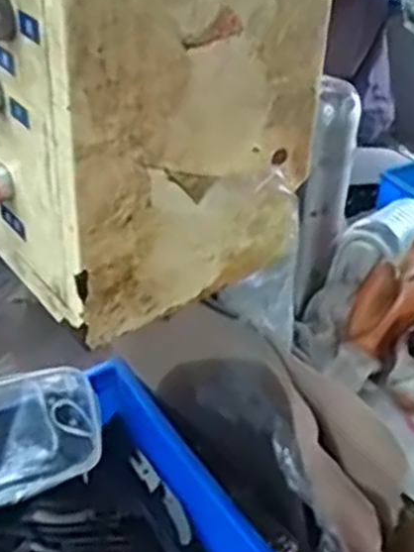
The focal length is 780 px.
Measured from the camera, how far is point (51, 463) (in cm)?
82.7

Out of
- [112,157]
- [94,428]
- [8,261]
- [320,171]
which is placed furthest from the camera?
[94,428]

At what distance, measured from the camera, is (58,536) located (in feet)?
2.696

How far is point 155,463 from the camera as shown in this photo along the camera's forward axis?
2.906 feet

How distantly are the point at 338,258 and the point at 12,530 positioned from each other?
427 millimetres

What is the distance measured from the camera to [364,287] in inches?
29.06

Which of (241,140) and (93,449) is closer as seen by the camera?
(241,140)

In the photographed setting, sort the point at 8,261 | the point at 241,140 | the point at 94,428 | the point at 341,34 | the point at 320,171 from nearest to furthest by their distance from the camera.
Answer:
the point at 241,140 → the point at 8,261 → the point at 320,171 → the point at 94,428 → the point at 341,34

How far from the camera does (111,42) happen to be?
1.389 ft

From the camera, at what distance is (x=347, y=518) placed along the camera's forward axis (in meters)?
0.625

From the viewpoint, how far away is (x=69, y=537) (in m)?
0.823

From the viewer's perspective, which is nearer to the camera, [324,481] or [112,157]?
[112,157]

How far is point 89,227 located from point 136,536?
45.6 cm

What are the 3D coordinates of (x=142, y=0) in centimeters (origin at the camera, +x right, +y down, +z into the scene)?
(-3.6, -15.3, 42.1)

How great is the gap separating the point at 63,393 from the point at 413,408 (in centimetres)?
37.2

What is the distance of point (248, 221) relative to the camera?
22.91 inches

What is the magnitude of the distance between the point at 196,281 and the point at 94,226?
0.378 ft

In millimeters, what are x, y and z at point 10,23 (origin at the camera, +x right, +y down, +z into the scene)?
(-116, -150, 453)

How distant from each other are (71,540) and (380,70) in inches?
51.17

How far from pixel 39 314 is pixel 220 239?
174.9cm

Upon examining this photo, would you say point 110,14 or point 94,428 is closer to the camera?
point 110,14

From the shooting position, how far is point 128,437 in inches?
35.49

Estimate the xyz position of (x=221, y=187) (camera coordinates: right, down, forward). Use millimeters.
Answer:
(10, -62, 537)
